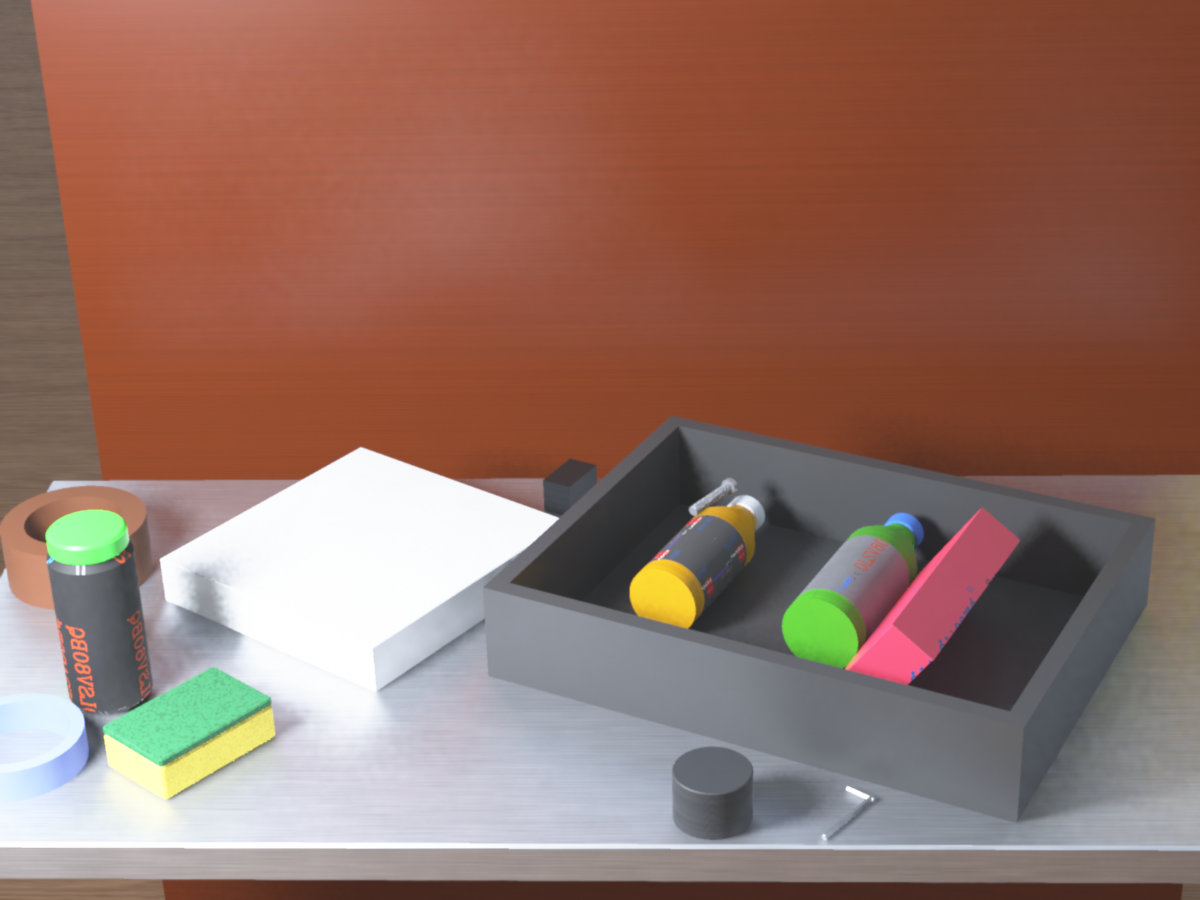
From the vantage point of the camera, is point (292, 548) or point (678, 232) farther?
point (678, 232)

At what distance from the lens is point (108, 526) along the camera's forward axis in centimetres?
155.6

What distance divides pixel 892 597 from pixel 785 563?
0.449 feet

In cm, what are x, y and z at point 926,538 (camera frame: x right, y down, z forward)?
(25.4, 6.9, 174.1)

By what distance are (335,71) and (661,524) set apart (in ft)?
1.591

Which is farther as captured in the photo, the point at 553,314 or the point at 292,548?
the point at 553,314

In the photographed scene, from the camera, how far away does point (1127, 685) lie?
159.3 cm

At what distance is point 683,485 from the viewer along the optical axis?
1.832m

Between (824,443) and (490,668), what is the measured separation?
55.0 cm

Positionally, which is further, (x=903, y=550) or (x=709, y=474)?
(x=709, y=474)

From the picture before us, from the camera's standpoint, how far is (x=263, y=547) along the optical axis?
1726 mm

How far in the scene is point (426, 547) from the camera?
1.719 metres

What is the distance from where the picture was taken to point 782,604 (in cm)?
169.7

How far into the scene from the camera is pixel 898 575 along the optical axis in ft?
5.396

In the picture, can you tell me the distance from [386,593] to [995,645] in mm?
450

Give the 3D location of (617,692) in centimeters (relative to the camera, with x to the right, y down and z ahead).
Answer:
(1.2, 17.1, 157.3)

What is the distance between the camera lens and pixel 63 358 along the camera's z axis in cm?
369.1
